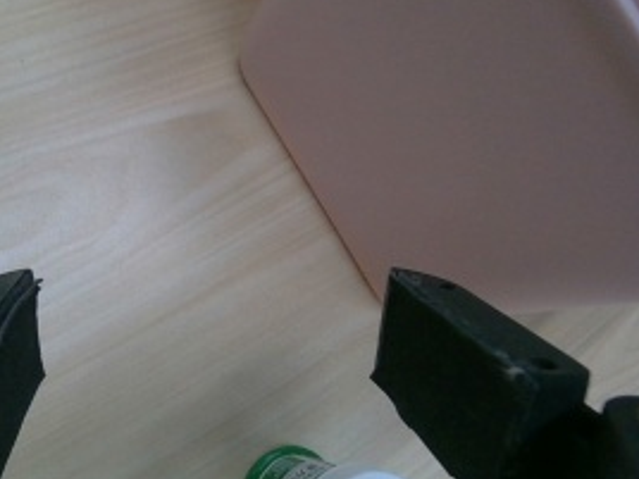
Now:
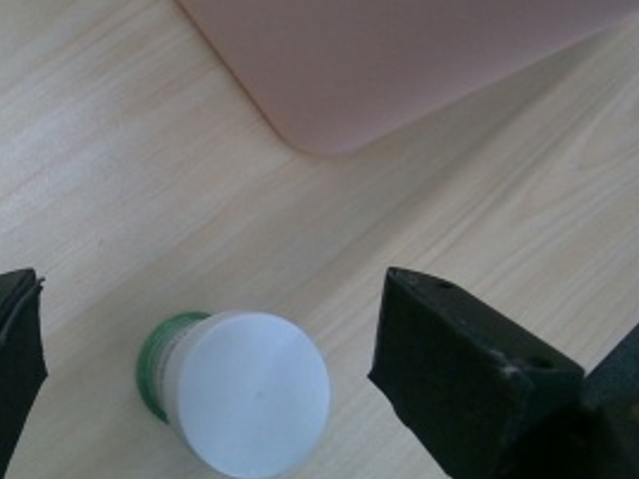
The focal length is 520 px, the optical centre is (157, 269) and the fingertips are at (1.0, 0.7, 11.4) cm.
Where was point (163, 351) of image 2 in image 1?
out of view
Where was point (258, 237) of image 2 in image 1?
[353, 383]
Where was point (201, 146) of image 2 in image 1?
[311, 299]
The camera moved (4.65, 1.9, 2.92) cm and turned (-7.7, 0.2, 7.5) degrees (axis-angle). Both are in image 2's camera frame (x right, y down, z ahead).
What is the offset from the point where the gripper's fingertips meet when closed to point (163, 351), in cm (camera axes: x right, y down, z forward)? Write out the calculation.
Same point in image 1: out of view, so can't triangulate
Estimated depth ≈ 15.3 cm
Right of the camera = (x - centre x) * depth / focal length = (163 - 157) * 15.3 / 520 = 0.2 cm
Down from the camera = (y - centre y) * depth / focal length = (351 - 269) * 15.3 / 520 = 2.4 cm
From the fingertips = (right, down, depth) - fingertips = (0.2, 2.4, 15.3) - (1.0, 0.7, 11.4) = (-0.8, 1.7, 3.9) cm
If I closed now, would that point be between the fingertips? no
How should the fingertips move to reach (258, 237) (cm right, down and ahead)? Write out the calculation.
Same point in image 1: (353, 383)
Lens distortion: small
Without the rotation = (353, 383) rotated by (7.7, -0.2, -7.5) degrees = (356, 286)
Shift in x = 356 - 258 = 98 px
Pixels from centre = 356 - 157 = 199 px
Depth = (focal length * move right - pixels from centre * move ahead) / shift = (520 * 4.65 - 199 * 2.92) / 98 = (2418 - 581.08) / 98 = 1836.92 / 98 = 18.7 cm
Right of the camera = (x - centre x) * depth / focal length = (258 - 157) * 18.7 / 520 = 3.6 cm
Down from the camera = (y - centre y) * depth / focal length = (237 - 269) * 18.7 / 520 = -1.2 cm
From the fingertips = (right, down, depth) - fingertips = (3.6, -1.2, 18.7) - (1.0, 0.7, 11.4) = (2.6, -1.9, 7.3) cm
If I closed now, would that point be between the fingertips? no
